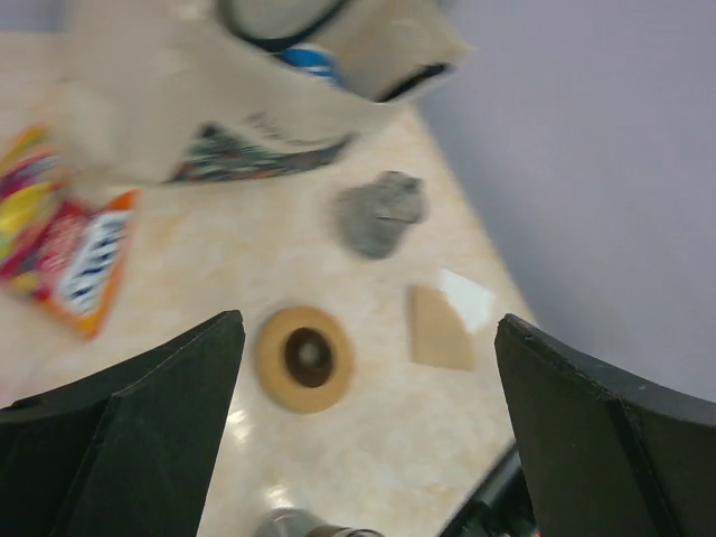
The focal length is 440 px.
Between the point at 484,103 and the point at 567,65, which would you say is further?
the point at 484,103

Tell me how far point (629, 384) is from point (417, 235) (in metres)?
0.62

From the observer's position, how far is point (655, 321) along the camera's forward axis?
71.3 centimetres

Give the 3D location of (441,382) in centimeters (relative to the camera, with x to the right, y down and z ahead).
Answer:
(10.9, 15.9, 61.5)

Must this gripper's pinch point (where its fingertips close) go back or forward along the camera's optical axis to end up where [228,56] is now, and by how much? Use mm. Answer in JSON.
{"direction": "forward", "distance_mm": 144}

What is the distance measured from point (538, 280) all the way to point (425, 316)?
0.31 meters

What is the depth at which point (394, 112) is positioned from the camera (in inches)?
15.74

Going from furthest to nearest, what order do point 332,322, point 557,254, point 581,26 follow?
point 557,254 > point 581,26 > point 332,322

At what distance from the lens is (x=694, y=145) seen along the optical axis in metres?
0.61

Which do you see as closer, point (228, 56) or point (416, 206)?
point (228, 56)

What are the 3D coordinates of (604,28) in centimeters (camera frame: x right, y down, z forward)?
(35.4, -35.3, 63.4)

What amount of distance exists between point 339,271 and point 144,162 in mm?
269

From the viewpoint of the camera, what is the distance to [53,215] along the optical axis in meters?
0.34

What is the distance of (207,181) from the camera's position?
0.47 metres

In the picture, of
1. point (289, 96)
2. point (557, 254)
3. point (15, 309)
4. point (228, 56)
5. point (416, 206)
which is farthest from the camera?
point (557, 254)

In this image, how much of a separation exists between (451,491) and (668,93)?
24.45 inches

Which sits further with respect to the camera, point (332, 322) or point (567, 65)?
point (567, 65)

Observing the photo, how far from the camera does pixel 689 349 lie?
691mm

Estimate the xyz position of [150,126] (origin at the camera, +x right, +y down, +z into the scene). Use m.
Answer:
(-0.174, -0.116, 0.354)

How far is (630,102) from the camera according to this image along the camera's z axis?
641mm

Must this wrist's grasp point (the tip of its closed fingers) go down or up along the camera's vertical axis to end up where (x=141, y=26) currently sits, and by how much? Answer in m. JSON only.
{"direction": "up", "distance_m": 0.193}

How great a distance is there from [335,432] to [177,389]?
0.42 metres

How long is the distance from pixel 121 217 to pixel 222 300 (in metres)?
0.14

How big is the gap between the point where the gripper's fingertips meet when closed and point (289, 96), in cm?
24.1

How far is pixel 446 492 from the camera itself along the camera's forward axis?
548 mm

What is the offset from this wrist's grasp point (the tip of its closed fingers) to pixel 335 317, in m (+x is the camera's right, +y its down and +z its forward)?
(-0.037, 0.041, 0.402)

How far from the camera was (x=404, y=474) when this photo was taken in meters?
0.52
